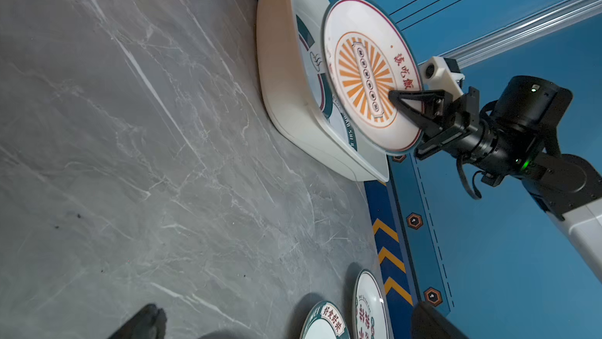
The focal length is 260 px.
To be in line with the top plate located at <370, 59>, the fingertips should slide 4.6 in right.
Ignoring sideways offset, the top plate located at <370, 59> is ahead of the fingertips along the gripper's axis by 12.5 in.
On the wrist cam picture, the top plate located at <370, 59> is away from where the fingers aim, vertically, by 2.2 in up.
